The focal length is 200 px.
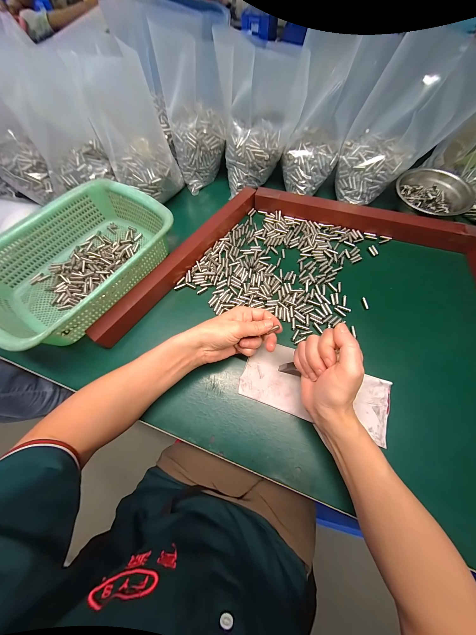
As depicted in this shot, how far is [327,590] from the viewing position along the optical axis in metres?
0.396

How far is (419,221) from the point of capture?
0.370 meters

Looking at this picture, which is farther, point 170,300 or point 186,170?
point 186,170

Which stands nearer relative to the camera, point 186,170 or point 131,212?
point 131,212

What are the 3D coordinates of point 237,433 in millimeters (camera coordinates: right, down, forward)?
(-1, 152, 268)

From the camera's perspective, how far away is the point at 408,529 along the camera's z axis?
182 mm

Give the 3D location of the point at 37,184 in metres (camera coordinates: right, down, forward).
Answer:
(-0.418, -0.278, 0.426)

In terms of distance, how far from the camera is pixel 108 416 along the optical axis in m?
0.239

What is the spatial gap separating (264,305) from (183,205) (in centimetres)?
34.4

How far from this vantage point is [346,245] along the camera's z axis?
1.272 feet

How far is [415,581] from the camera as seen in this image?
17.3cm

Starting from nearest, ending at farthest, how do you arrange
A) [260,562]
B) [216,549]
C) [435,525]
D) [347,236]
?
[435,525] < [216,549] < [260,562] < [347,236]

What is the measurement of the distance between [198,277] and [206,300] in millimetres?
50

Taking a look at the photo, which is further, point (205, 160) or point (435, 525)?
point (205, 160)

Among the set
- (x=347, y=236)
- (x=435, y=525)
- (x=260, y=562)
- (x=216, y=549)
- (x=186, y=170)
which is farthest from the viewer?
(x=186, y=170)

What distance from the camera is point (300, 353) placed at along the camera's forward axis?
24.8 cm

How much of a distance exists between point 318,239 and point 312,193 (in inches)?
4.45

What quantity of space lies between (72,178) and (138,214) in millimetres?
137

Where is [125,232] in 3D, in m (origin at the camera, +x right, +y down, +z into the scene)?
(-0.227, -0.172, 0.413)

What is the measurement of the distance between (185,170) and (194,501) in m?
0.628

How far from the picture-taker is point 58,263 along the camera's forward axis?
38.2cm

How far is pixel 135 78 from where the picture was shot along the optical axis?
1.075ft

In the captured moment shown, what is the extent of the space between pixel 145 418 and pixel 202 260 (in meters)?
0.273
